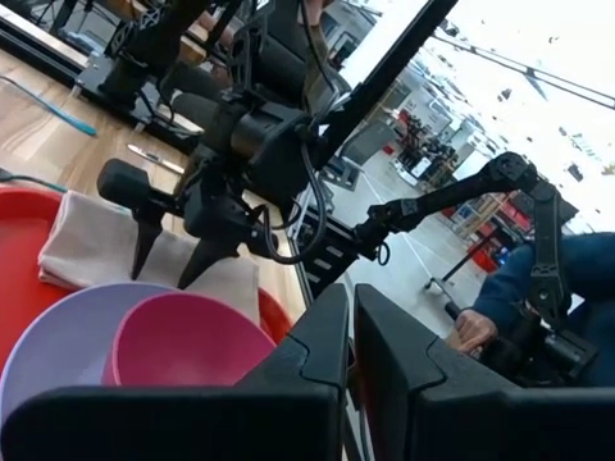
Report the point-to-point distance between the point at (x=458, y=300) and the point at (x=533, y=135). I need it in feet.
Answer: Approx. 6.3 feet.
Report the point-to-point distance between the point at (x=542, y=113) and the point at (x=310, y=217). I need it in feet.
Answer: Approx. 13.3 feet.
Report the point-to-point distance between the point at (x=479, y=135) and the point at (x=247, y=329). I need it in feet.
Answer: Approx. 15.4 feet.
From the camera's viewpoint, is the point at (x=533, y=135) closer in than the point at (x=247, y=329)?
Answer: No.
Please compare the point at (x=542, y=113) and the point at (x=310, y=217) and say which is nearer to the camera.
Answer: The point at (x=310, y=217).
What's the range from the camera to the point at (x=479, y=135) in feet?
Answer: Approx. 14.7 feet.
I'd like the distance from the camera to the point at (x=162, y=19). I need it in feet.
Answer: Approx. 2.1 feet.
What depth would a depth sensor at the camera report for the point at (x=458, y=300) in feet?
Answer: Approx. 11.8 feet.
